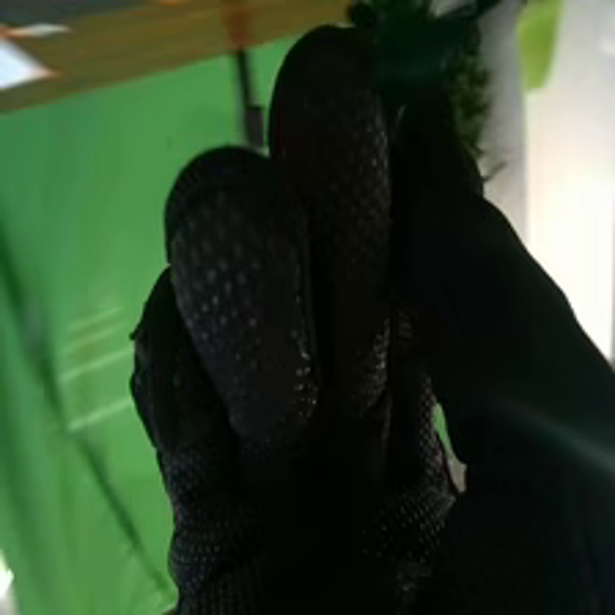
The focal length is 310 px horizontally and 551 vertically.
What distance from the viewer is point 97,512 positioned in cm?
121.4

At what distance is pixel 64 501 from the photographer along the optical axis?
1.17 m

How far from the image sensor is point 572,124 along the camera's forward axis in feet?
7.40

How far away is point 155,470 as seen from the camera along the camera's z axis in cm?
126.7

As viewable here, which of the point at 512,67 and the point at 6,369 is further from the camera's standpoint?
the point at 512,67

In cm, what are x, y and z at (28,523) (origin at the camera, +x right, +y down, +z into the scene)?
(-105.2, 45.7, 115.1)

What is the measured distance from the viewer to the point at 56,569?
1.19 metres

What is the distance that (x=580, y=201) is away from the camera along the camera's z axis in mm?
2334

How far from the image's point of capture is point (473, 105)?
8.384 ft

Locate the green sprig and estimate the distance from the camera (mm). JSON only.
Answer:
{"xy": [470, 102], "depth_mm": 2555}

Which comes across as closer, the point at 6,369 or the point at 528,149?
the point at 6,369

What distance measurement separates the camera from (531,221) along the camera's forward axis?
2542 mm

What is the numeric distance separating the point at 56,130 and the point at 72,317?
36.9 centimetres

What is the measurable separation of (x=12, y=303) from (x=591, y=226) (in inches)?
135.18

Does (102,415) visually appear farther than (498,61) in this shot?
No

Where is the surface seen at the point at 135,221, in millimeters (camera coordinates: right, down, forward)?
(-642, -175, 1133)

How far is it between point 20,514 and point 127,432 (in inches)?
15.30

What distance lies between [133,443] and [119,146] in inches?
25.32
